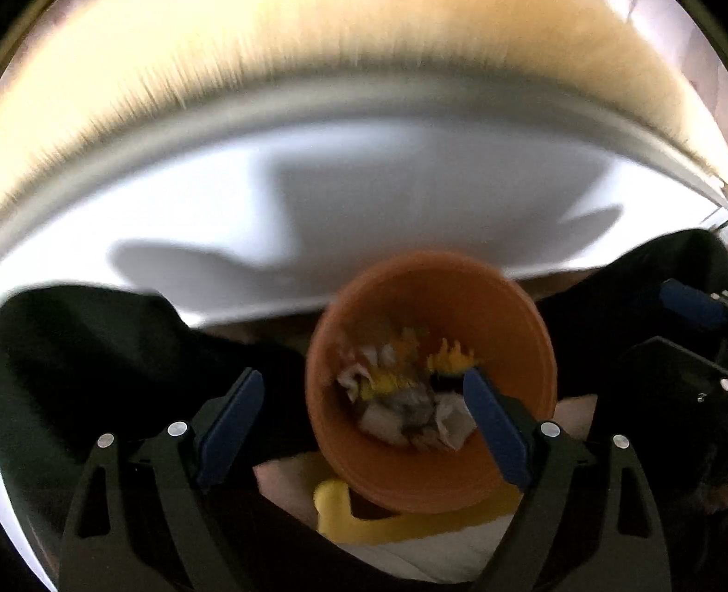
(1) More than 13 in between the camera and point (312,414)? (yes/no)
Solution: No
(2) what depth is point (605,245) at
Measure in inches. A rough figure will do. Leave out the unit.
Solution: 14
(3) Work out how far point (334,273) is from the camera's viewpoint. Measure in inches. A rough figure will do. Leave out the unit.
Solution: 12
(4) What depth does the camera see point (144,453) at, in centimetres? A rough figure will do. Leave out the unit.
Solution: 5
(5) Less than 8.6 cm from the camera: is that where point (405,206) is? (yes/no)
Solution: No
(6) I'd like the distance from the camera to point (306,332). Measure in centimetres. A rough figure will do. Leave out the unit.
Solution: 44
